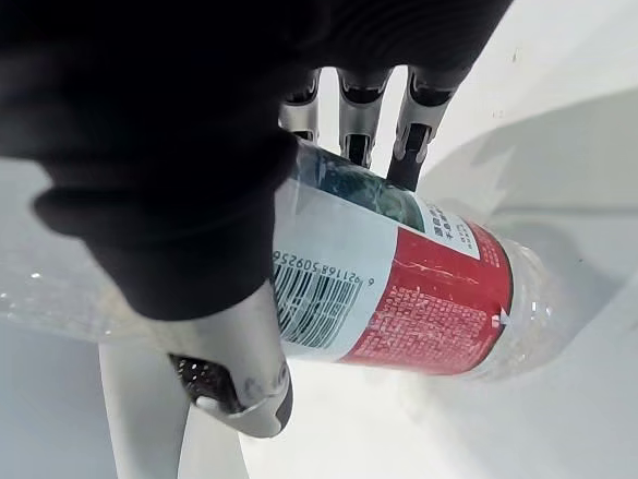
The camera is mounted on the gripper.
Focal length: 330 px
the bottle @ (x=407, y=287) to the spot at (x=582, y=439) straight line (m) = 0.073
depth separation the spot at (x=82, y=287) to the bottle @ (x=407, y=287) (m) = 0.028
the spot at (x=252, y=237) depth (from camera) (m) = 0.058
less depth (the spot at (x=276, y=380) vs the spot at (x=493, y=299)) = spot at (x=276, y=380)
